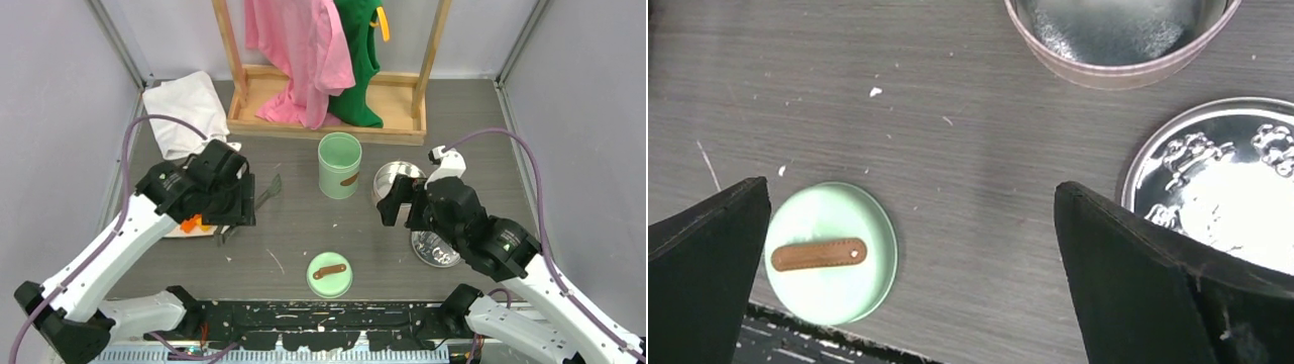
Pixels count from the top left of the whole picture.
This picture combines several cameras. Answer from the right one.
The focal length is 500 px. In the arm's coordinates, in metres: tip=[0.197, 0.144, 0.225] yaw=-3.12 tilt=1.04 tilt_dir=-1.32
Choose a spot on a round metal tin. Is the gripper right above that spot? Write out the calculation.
Round metal tin: pixel (1128, 71)
Going straight down, the gripper lands at: (1024, 190)
Error right in the picture ≈ 0.069 m
Error up in the picture ≈ 0.067 m
Picture right, in the arm's axes = (cos(yaw), sin(yaw)) = (cos(-3.12), sin(-3.12)) = (-1.000, -0.022)
Picture up, in the arm's axes = (-sin(yaw), cos(yaw)) = (0.022, -1.000)
Move = error right * picture right + error up * picture up = 0.069 * (-1.000, -0.022) + 0.067 * (0.022, -1.000) = (-0.068, -0.069) m
Target = tip + move = (0.197, 0.144) + (-0.068, -0.069) = (0.129, 0.075) m
Length of the move = sqrt((-0.068)^2 + (-0.069)^2) = 0.097 m
Lined up (within 0.02 m)? 0.097 >= 0.02, so no
